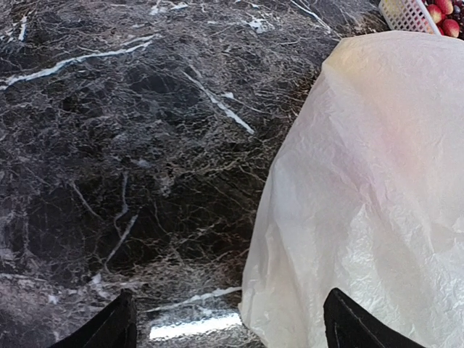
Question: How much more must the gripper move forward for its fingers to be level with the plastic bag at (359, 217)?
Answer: 4.5 cm.

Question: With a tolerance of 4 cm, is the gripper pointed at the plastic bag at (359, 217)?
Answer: No.

